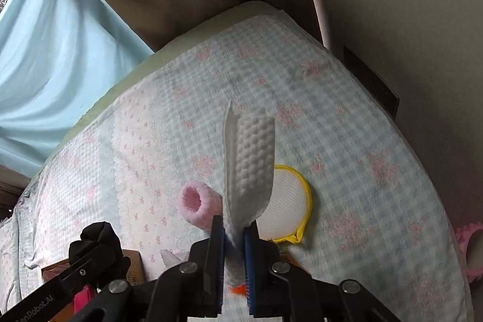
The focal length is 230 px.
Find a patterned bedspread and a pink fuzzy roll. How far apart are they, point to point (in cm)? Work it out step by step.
Patterned bedspread: pixel (378, 227), depth ≈ 24.0 cm
Pink fuzzy roll: pixel (199, 202), depth ≈ 33.3 cm
Offset across the image ≈ 23.9 cm
Depth offset = 33.3 - 24.0 = 9.3 cm
Total distance = √(offset across the image² + depth offset²) = √(23.9² + 9.3²) = 25.6 cm
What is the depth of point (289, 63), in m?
0.39
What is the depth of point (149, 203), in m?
0.42
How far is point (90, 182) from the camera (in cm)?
54.7
